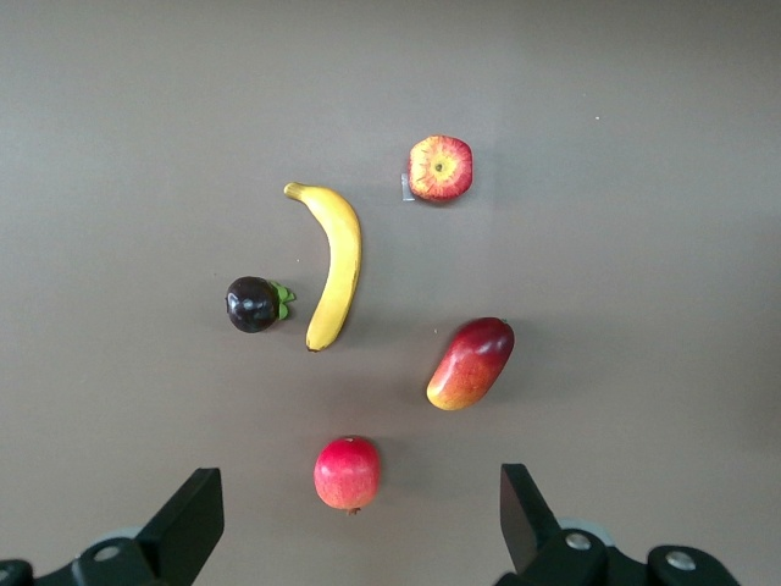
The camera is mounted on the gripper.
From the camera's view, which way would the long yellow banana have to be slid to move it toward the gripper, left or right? right
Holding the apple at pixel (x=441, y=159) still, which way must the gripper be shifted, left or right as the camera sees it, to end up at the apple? right
